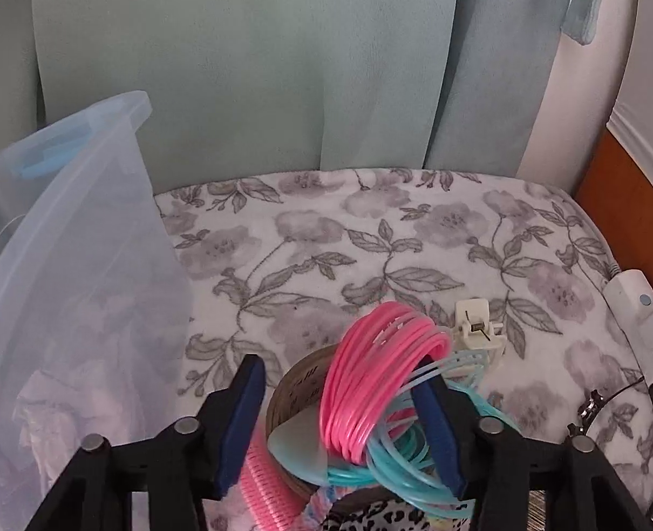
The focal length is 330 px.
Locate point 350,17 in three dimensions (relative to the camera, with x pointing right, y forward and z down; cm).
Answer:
(1.7, 19.7, -18.7)

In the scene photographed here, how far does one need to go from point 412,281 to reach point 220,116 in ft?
0.736

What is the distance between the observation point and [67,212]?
8.7 cm

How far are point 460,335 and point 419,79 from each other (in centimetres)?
21.0

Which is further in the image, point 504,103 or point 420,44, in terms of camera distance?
point 504,103

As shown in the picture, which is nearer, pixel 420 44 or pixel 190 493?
pixel 190 493

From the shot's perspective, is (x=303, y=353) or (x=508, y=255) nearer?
(x=303, y=353)

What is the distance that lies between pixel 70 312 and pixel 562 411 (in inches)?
11.16

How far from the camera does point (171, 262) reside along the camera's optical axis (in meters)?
0.212

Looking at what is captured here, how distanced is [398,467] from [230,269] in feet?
0.720

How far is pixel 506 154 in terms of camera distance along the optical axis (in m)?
0.328

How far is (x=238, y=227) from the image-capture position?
1.001 ft

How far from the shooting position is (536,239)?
280 millimetres

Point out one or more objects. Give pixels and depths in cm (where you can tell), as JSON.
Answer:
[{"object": "tape roll", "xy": [296, 389], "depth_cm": 15.3}, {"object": "floral counter", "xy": [364, 241], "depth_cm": 28.4}, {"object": "clear container", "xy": [40, 316]}]

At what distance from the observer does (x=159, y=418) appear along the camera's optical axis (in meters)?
0.177

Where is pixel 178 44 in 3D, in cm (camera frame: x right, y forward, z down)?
(-11.9, 20.3, -17.8)

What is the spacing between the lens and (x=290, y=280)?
261 millimetres

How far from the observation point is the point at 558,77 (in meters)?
0.255
